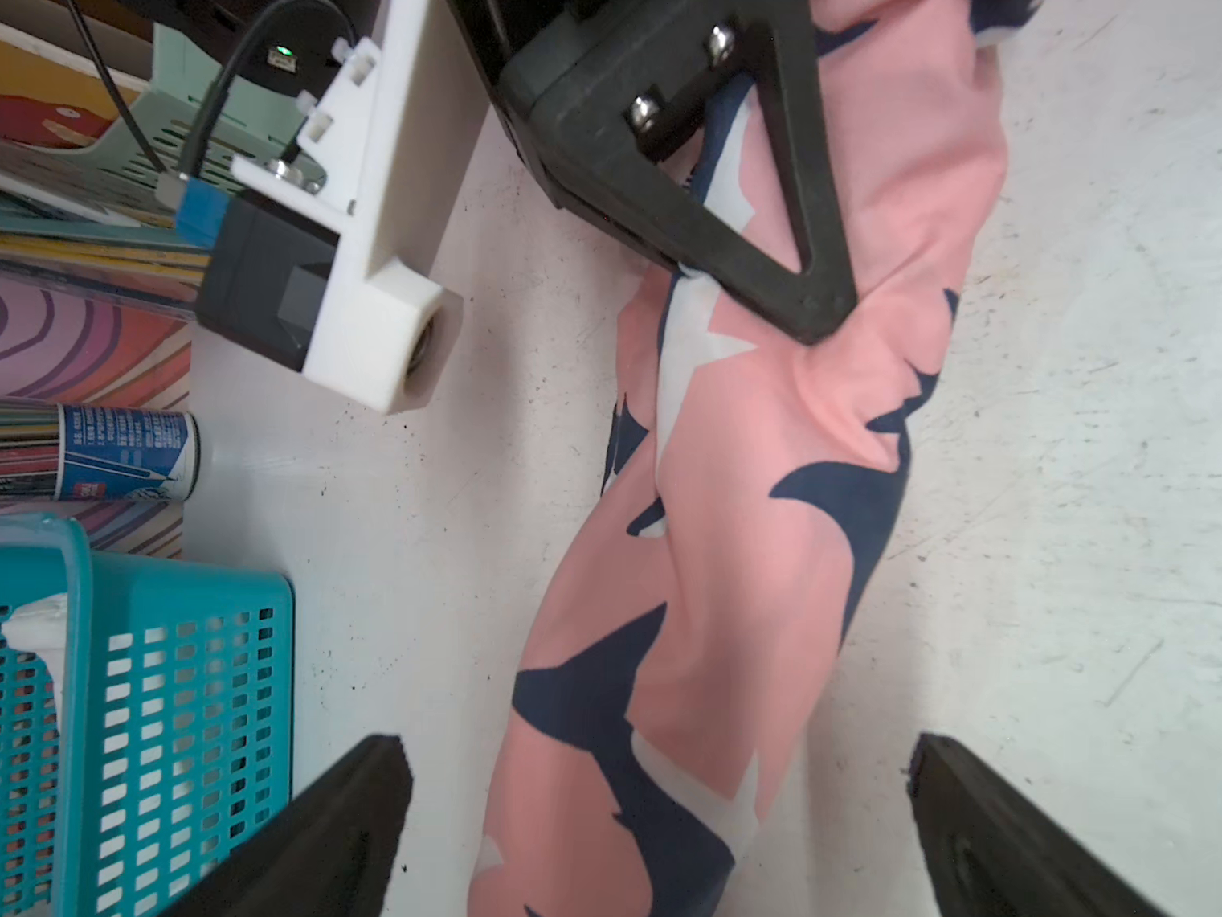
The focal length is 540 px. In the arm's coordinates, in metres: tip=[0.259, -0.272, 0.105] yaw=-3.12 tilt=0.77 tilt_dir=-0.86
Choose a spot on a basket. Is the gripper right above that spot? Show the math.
Basket: pixel (97, 830)
Going straight down, the gripper lands at: (724, 714)
Gap right in the image: about -0.286 m
Gap up in the image: about -0.085 m
Image right, in the arm's axes = (cos(yaw), sin(yaw)) = (cos(-3.12), sin(-3.12)) = (-1.000, -0.022)
Image up, in the arm's axes = (-sin(yaw), cos(yaw)) = (0.022, -1.000)
Move = gap right * image right + gap up * image up = -0.286 * (-1.000, -0.022) + (-0.085) * (0.022, -1.000) = (0.284, 0.091) m
Target = tip + move = (0.259, -0.272) + (0.284, 0.091) = (0.543, -0.181) m
Distance to move = sqrt(0.284^2 + 0.091^2) = 0.298 m
Lined up (within 0.02 m)? 0.298 >= 0.02, so no
